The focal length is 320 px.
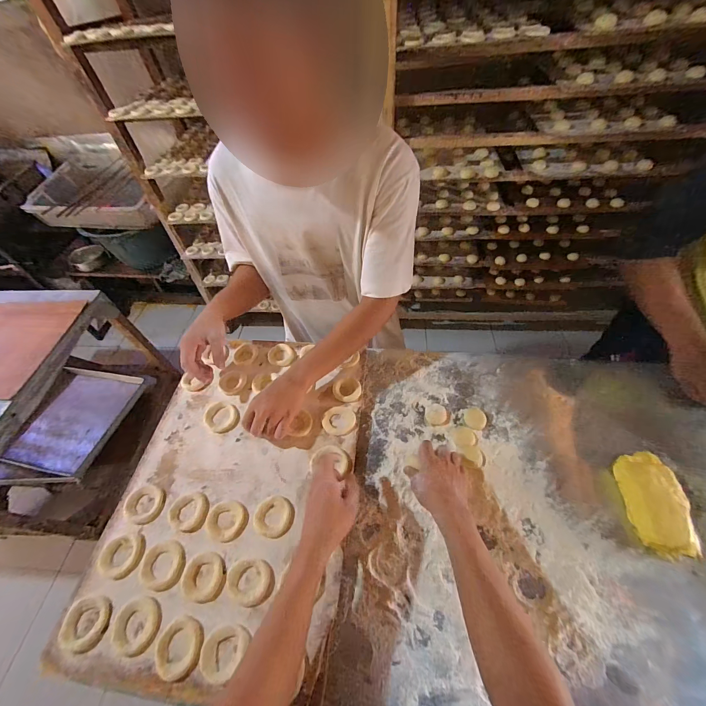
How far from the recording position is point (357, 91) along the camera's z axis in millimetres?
461

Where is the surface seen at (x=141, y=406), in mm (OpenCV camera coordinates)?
(-1055, 266, 1571)

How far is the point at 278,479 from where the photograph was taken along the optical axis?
58.6 cm

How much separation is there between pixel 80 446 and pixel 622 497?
200.7 centimetres

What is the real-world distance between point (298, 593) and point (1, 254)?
2484 mm

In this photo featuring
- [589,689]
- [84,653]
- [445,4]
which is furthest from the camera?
[445,4]

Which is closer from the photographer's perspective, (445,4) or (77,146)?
(445,4)

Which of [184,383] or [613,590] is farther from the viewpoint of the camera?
[184,383]

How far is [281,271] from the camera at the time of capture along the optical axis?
73.3 centimetres

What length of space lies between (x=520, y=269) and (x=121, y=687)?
71.96 inches

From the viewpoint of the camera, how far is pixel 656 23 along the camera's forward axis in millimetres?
854

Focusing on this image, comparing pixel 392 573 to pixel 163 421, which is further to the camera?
pixel 163 421

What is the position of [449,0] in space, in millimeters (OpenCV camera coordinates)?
(342, -1248, 1116)

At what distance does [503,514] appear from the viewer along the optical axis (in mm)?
540

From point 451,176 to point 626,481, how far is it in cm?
107.5

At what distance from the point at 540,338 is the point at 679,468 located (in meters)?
1.36

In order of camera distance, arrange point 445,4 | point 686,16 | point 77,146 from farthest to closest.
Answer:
point 77,146, point 445,4, point 686,16

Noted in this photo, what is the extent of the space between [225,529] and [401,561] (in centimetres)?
30.2

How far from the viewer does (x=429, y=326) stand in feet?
6.47

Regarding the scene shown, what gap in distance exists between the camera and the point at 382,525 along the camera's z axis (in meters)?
0.55

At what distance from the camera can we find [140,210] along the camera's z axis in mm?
1538

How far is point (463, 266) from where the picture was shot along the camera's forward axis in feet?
5.20

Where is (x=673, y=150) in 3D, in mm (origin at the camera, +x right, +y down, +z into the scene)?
(1083, -685, 1063)
